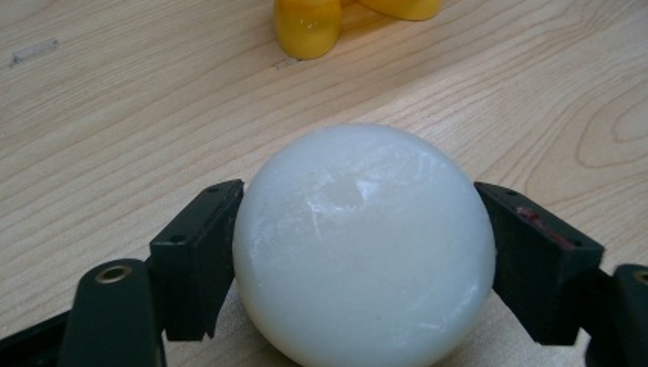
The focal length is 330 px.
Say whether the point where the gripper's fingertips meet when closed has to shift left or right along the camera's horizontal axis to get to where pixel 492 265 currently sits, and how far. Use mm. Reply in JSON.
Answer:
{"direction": "right", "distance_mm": 30}

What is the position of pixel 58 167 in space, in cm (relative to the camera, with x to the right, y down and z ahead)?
(-10.4, -0.6, 12.9)

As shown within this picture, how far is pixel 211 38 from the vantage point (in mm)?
163

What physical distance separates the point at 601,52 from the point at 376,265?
0.17m

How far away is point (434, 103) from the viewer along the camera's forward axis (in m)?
0.14

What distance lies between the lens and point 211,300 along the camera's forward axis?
0.07 metres

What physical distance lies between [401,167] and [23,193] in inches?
5.49

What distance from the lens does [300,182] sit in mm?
78

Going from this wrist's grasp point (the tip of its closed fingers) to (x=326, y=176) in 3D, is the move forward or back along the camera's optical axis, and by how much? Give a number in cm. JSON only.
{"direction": "back", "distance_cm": 3.6}

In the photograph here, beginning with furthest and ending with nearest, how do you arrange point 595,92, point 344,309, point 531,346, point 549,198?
point 595,92 → point 549,198 → point 531,346 → point 344,309

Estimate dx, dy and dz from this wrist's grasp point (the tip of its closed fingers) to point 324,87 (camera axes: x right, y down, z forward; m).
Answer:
(-0.009, -0.050, 0.033)

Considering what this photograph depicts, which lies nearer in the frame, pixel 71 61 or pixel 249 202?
pixel 249 202

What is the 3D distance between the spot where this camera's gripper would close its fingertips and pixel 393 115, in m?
0.05

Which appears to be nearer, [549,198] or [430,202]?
[430,202]

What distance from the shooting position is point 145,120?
0.459 ft

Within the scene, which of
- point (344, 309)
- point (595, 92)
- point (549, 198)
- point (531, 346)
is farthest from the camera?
point (595, 92)

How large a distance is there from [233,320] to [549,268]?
3.40 inches

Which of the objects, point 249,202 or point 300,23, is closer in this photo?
point 249,202

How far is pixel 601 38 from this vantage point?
0.521 feet

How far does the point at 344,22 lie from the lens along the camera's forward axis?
16.7 centimetres

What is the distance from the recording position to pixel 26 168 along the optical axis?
129 mm

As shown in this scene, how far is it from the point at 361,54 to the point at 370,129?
0.09 metres

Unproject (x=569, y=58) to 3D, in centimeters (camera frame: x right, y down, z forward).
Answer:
(11.4, -5.8, 15.3)

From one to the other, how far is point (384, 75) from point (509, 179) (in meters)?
0.07

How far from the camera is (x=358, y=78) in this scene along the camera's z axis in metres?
0.15

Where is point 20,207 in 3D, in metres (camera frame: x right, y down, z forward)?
(-0.112, 0.009, 0.122)

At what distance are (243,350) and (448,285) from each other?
6.4cm
